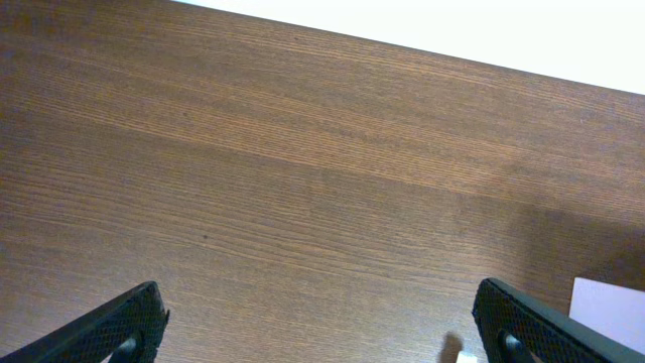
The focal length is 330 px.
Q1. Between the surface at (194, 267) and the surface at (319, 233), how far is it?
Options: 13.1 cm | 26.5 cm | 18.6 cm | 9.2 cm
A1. 13.1 cm

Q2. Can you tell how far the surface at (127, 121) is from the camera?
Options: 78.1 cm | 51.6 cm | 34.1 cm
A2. 34.1 cm

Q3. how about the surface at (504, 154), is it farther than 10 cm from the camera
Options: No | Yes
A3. Yes

